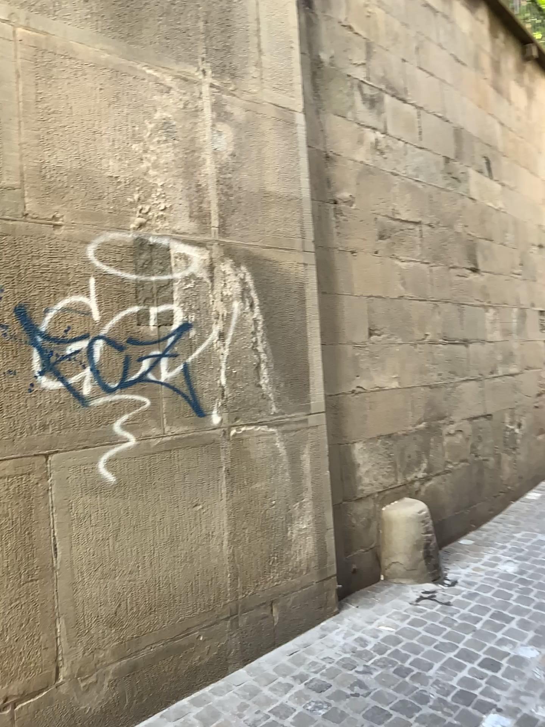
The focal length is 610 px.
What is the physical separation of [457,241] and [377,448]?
1920 millimetres

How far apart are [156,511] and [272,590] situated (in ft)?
2.77

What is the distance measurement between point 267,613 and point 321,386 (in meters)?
1.23

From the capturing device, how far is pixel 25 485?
2283 mm

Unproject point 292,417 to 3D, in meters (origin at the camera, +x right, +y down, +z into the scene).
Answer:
(0.10, 0.30, 3.22)

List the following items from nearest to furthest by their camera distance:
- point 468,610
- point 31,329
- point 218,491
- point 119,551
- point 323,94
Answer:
1. point 31,329
2. point 119,551
3. point 218,491
4. point 468,610
5. point 323,94

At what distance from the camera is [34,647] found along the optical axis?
7.49 feet

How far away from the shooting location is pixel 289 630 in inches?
123

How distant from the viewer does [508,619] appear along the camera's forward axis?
3.21m

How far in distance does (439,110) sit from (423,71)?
34 cm

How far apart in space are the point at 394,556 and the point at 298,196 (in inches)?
88.2

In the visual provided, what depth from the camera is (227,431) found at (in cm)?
292

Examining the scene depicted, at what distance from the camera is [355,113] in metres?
3.88

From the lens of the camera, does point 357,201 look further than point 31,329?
Yes

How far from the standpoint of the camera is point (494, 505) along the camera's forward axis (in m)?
4.97

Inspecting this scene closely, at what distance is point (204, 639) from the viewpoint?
2797 mm

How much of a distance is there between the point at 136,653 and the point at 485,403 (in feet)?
11.3

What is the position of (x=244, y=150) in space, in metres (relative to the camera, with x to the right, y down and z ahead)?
(-0.15, -1.06, 3.06)

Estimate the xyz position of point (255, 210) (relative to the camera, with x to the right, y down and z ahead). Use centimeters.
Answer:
(-9, -77, 309)

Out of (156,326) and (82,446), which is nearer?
(82,446)

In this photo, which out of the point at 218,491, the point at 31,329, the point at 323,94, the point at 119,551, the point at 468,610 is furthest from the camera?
the point at 323,94

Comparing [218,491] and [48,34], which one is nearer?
[48,34]

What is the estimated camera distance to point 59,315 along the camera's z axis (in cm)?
239
